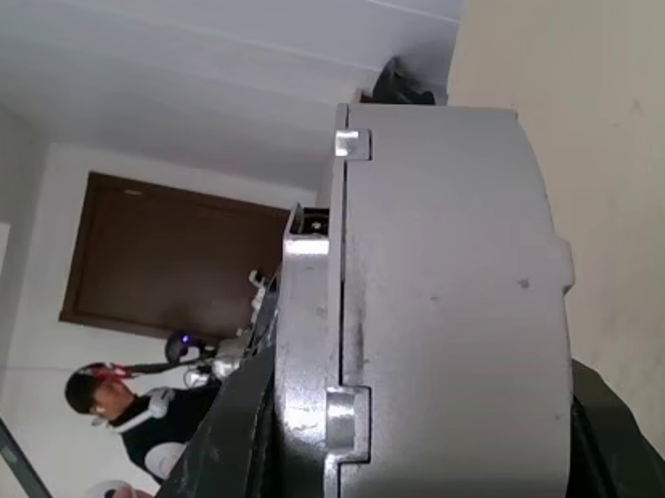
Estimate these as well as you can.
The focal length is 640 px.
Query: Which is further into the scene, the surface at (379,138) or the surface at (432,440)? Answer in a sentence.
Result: Of the surface at (379,138) and the surface at (432,440), the more distant from the viewpoint is the surface at (379,138).
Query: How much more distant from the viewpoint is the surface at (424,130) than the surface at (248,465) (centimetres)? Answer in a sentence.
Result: The additional distance from the camera to the surface at (424,130), beyond the surface at (248,465), is 2.2 centimeters.
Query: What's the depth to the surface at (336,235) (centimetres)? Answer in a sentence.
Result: The picture puts the surface at (336,235) at a depth of 7.6 centimeters.
